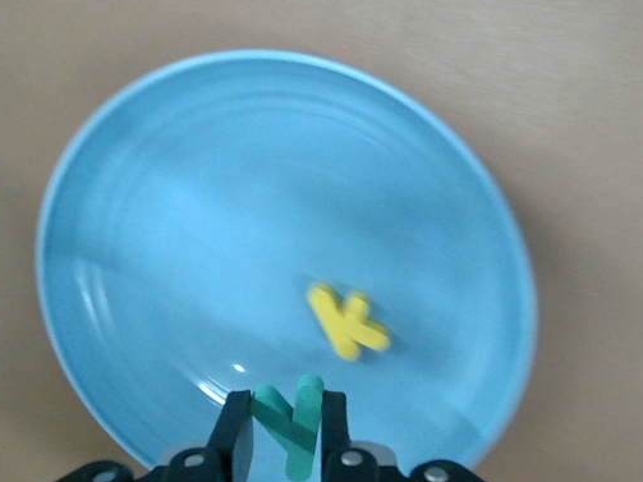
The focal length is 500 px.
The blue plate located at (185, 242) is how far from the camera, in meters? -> ~0.208 m.
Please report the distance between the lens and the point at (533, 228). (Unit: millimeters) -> ~191 mm.
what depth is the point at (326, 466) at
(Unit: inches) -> ~4.6 in.
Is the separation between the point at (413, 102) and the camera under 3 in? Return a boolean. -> False
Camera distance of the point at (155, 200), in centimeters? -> ~20.2 cm.
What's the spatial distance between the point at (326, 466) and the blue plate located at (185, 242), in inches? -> ~4.7 in.
